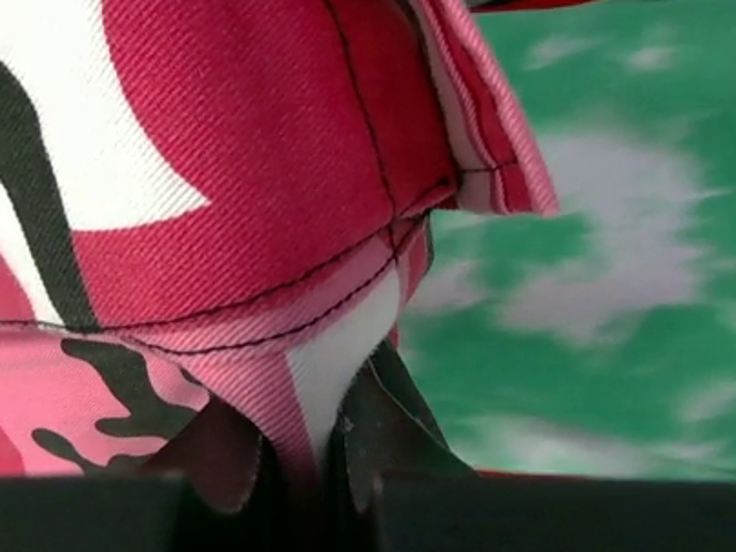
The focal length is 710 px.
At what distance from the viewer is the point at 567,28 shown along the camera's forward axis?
329 mm

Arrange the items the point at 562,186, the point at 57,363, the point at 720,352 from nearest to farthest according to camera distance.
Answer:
the point at 57,363
the point at 720,352
the point at 562,186

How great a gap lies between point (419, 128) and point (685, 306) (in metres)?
0.201

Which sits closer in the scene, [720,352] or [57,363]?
[57,363]

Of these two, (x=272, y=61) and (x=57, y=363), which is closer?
(x=272, y=61)

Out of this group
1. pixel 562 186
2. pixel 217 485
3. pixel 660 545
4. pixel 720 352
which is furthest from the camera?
pixel 562 186

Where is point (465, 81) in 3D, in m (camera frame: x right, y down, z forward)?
(0.013, -0.027, 0.099)

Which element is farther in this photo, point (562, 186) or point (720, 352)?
point (562, 186)

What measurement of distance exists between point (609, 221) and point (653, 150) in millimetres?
34

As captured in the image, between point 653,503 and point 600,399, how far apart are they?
0.258m

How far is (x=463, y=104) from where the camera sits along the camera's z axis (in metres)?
0.103

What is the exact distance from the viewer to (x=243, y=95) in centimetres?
7.9

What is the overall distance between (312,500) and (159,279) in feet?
0.114

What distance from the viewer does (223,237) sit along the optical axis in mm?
80

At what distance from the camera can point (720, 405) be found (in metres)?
0.258

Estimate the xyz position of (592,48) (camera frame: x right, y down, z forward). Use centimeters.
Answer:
(9.9, -10.1, 31.7)

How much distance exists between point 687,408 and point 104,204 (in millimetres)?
240

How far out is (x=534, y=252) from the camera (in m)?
0.296

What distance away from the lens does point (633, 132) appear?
0.296 metres

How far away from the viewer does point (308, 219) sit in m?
0.084

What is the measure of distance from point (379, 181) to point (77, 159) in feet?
0.123

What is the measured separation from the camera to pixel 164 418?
210 millimetres

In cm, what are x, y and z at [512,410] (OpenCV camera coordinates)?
(5.9, 5.5, 29.8)
